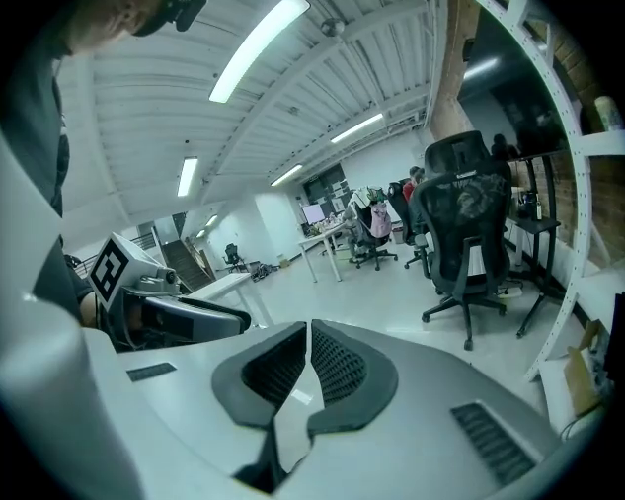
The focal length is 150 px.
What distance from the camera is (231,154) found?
7.195 ft

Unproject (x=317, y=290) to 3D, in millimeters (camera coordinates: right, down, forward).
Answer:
(76, 616, 2264)

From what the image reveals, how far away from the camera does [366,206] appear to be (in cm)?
190.7

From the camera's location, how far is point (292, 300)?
218.7cm

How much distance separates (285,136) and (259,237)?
2.904 meters

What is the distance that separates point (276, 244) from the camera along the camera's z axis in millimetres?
4391

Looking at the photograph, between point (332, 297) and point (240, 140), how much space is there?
108.84 inches

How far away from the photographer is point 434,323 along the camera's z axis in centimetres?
89.8

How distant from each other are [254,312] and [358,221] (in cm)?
208.7

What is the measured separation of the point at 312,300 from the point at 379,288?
89.0 cm

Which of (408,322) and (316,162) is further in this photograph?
(316,162)

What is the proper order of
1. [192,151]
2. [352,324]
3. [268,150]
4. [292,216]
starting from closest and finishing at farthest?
[352,324]
[192,151]
[268,150]
[292,216]

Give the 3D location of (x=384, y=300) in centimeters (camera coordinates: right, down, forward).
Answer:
(74.3, 52.7, 142.6)

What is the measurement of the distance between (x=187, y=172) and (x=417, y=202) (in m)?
2.880

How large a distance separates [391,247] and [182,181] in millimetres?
3978

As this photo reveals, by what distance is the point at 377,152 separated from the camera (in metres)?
3.801

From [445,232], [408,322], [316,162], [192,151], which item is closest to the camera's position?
[445,232]

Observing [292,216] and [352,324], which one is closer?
[352,324]

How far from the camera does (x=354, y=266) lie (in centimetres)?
258.1

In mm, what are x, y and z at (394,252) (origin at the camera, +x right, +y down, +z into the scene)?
(1448, 48, 2466)

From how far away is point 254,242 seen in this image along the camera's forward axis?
15.360 feet

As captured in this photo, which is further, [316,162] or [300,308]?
[316,162]

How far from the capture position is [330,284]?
90.26 inches
